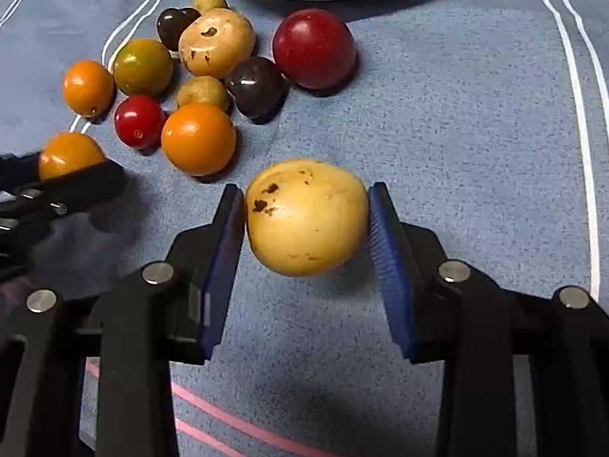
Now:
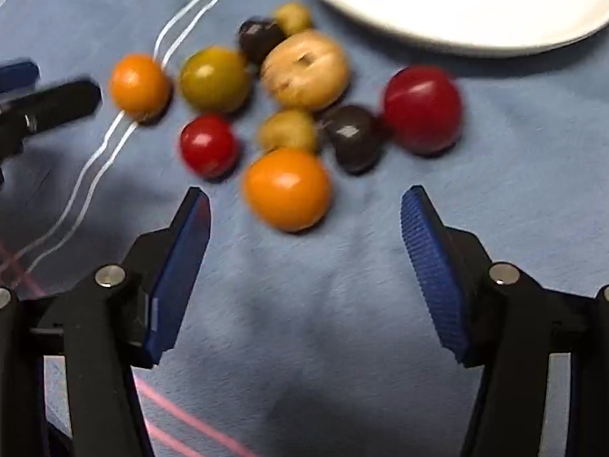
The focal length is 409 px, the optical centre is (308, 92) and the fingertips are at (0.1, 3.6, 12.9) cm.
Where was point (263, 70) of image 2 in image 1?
[179, 48]
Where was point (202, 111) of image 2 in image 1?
[133, 94]
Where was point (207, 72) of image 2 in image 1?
[131, 60]
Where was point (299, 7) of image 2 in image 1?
out of view
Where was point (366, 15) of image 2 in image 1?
out of view
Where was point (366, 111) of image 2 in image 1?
[267, 64]
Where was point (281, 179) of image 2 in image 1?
[184, 128]
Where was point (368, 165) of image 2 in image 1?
[271, 109]
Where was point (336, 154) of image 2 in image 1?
[239, 105]
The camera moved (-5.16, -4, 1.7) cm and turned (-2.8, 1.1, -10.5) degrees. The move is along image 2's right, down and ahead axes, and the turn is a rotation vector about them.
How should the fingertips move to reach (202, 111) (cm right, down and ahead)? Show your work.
Same point in image 1: (133, 94)
Lens distortion: too large to triangulate
Estimated depth ≈ 21.3 cm
Right of the camera ≈ -5.7 cm
Down from the camera ≈ 1.0 cm
Offset = (right, down, depth) − fingertips = (-5.7, 1.0, 21.3) − (0.1, 3.6, 12.9) = (-5.8, -2.6, 8.4) cm
Would closing now pinch that exact spot? no
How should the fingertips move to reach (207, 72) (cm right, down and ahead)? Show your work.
Same point in image 1: (131, 60)
Lens distortion: too large to triangulate
Estimated depth ≈ 20.6 cm
Right of the camera = (x − centre x) × depth ÷ focal length = (207 − 308) × 20.6 ÷ 409 = -5.1 cm
Down from the camera = (y − centre y) × depth ÷ focal length = (72 − 92) × 20.6 ÷ 409 = -1.0 cm
Offset = (right, down, depth) − fingertips = (-5.1, -1.0, 20.6) − (0.1, 3.6, 12.9) = (-5.2, -4.6, 7.7) cm
Would closing now pinch that exact spot? no
